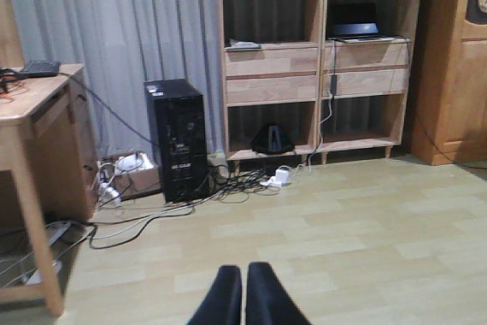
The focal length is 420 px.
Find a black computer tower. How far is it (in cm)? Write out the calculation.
Position in the image: (178, 138)
Opposite edges: (157, 143), (205, 136)
Size in pixels = sqrt((205 - 157)^2 + (143 - 136)^2) = 49 px
True size: about 25.1 cm
Depth = focal length * true size / size in pixels = 420 * 25.1 / 49 = 215.1 cm
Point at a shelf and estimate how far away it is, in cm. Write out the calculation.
Position in the image: (313, 77)
Opposite edges: (223, 81), (408, 81)
Size in pixels = 408 - 223 = 185 px
True size: about 114.9 cm
Depth = focal length * true size / size in pixels = 420 * 114.9 / 185 = 260.9 cm
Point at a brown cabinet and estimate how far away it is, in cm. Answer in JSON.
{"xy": [467, 77], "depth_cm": 251.6}
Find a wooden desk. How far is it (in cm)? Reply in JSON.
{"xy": [23, 112], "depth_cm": 130.7}
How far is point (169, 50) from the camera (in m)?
2.699
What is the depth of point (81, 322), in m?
1.485
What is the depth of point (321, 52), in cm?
247.0
